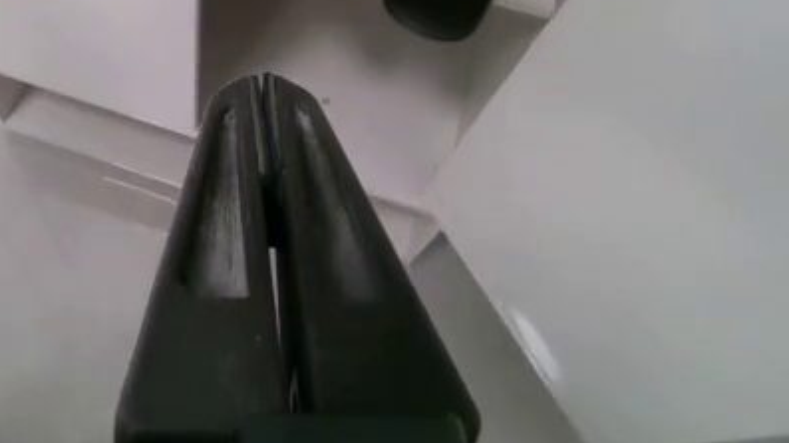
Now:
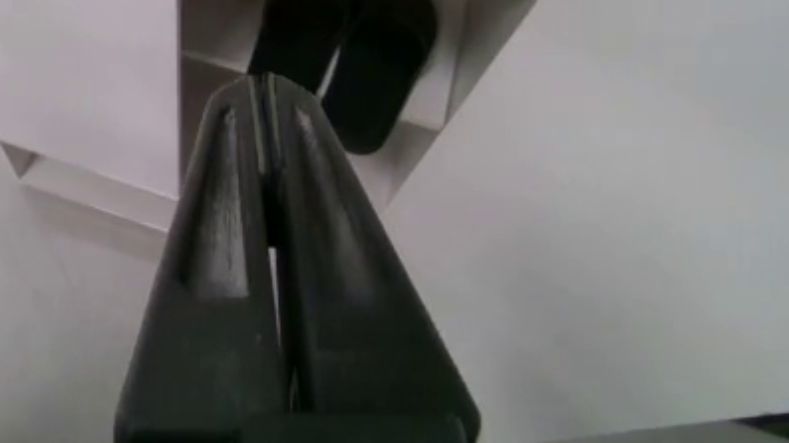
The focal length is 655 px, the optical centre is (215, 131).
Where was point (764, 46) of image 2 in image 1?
out of view
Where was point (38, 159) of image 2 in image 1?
[28, 97]
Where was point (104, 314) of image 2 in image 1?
[102, 287]
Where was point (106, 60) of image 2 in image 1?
out of view
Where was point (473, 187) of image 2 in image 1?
[624, 64]
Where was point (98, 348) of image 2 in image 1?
[93, 328]
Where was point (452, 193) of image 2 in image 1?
[582, 84]
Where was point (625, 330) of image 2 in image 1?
out of view
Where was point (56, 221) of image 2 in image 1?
[46, 176]
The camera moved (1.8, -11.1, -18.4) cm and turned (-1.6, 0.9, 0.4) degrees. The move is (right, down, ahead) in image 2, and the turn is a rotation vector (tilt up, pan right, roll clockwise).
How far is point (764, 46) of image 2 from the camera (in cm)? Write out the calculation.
Same point in image 1: out of view, so can't triangulate
Depth ≈ 33.6 cm
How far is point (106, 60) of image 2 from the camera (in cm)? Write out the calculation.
Same point in image 1: out of view, so can't triangulate
Depth ≈ 68.3 cm
